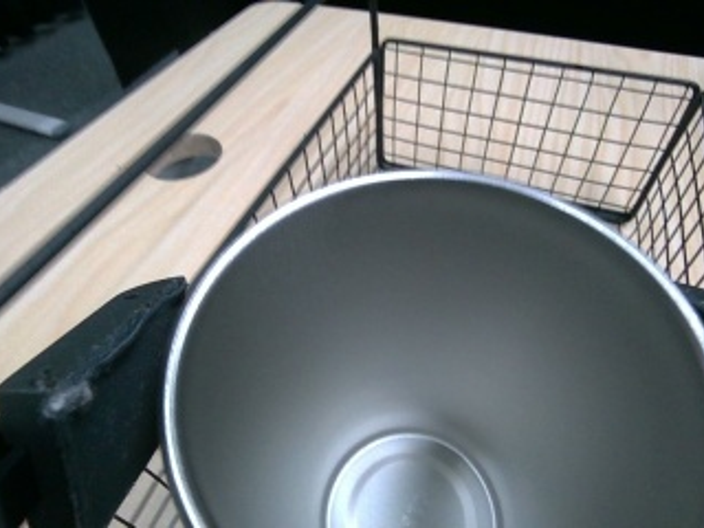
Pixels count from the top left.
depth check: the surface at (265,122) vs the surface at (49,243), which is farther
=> surface at (265,122)
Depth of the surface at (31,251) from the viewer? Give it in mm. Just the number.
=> 262
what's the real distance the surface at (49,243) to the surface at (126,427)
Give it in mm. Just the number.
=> 241
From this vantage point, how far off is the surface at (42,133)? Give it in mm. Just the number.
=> 1529
